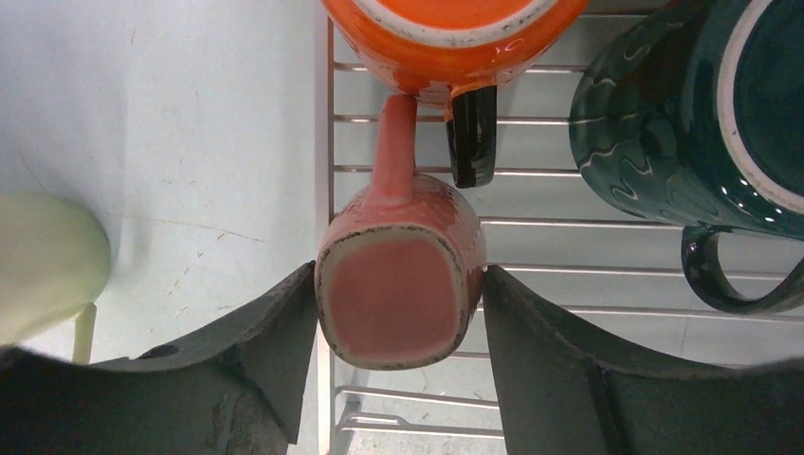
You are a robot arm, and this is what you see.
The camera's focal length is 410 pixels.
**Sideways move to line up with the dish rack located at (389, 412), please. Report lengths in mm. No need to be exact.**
left 9

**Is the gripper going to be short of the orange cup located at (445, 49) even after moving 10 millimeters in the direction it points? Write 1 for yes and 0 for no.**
1

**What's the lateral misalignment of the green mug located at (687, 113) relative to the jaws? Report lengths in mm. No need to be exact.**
right 78

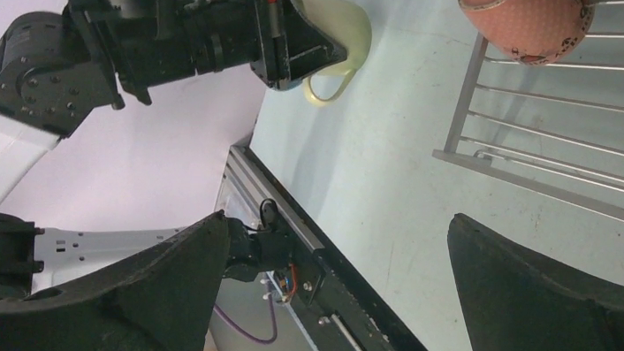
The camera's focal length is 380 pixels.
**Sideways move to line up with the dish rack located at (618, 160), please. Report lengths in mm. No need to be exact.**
right 216

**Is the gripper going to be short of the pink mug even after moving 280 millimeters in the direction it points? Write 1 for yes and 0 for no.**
0

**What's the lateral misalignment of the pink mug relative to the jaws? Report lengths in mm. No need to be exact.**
right 114

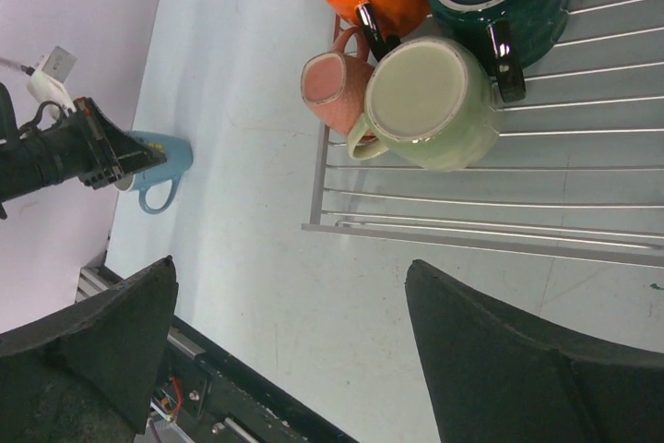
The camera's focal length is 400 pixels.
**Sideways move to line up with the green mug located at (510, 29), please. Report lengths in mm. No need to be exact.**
right 143

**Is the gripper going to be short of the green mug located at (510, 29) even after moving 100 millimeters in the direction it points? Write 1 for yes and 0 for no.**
1

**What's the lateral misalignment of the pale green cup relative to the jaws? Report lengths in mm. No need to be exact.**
right 94

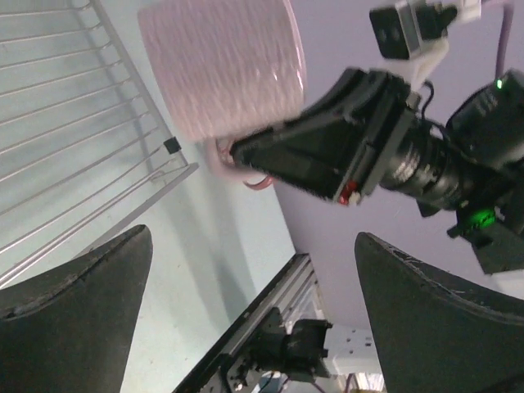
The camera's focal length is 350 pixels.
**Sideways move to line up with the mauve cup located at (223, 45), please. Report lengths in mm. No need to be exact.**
left 16

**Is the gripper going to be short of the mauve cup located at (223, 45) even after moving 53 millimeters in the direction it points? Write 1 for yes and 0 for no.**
1

